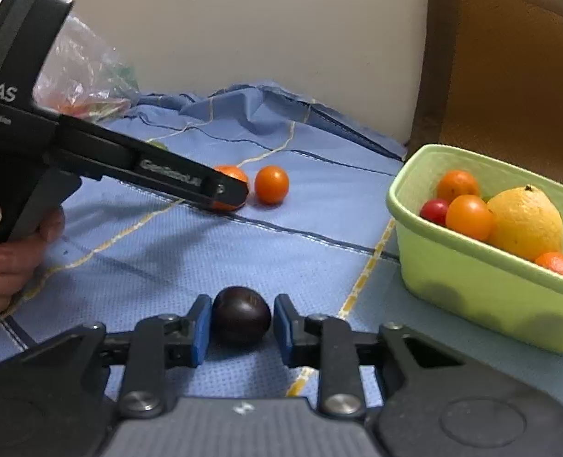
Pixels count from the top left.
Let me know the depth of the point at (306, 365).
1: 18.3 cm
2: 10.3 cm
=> 2
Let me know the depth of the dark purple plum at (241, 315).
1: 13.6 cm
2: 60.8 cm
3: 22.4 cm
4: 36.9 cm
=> 1
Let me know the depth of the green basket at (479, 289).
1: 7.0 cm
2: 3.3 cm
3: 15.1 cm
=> 3
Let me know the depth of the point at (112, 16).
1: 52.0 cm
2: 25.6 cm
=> 1
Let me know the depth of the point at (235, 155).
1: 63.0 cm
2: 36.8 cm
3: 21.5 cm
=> 2
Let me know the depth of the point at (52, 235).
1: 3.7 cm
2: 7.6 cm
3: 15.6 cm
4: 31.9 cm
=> 3
